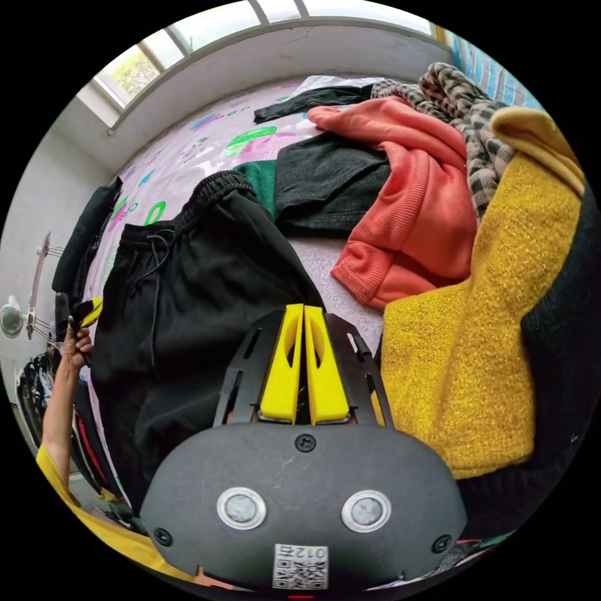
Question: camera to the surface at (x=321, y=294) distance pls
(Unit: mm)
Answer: roughly 191 millimetres

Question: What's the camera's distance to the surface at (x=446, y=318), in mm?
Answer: roughly 111 millimetres

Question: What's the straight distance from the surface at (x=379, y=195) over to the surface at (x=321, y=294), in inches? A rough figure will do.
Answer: roughly 5 inches

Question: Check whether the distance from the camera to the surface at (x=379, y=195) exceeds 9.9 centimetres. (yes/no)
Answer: yes

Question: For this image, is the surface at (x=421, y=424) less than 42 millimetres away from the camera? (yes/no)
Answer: no

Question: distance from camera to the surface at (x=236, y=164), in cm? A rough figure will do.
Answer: roughly 28 centimetres

